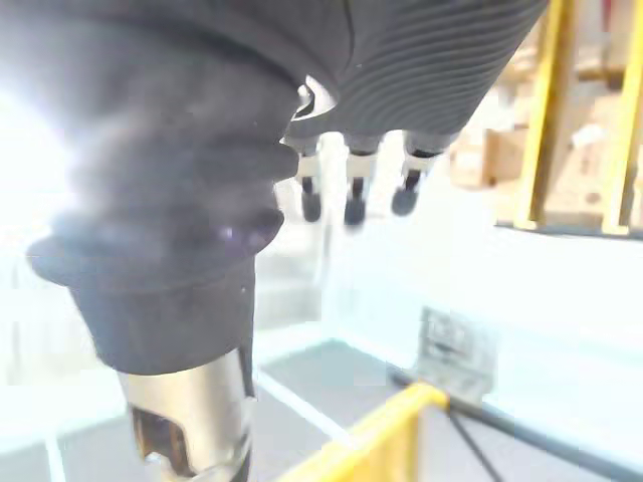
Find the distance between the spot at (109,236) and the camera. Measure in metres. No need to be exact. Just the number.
0.06
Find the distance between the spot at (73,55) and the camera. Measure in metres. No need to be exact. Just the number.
0.04
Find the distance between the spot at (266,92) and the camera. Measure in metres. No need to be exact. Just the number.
0.06
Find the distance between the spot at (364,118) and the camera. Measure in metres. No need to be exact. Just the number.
0.11
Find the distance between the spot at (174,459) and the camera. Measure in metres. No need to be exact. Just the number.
0.09
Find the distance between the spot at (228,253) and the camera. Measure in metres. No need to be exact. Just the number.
0.07
